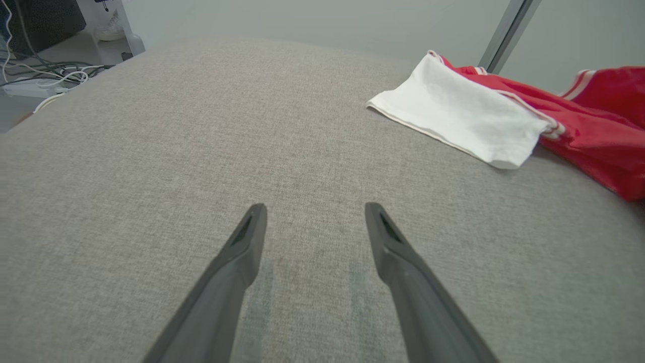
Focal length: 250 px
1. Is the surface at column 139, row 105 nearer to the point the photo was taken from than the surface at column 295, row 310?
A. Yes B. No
B.
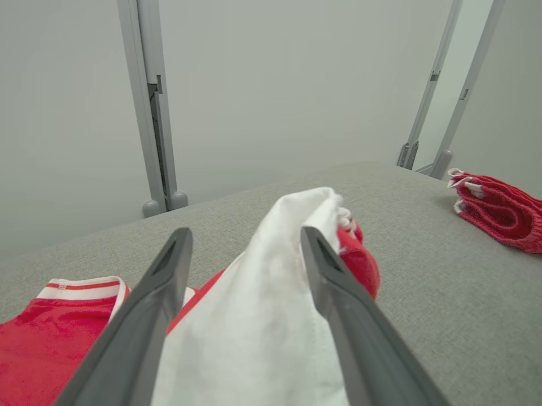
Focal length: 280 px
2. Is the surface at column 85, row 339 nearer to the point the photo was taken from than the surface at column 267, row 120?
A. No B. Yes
B.
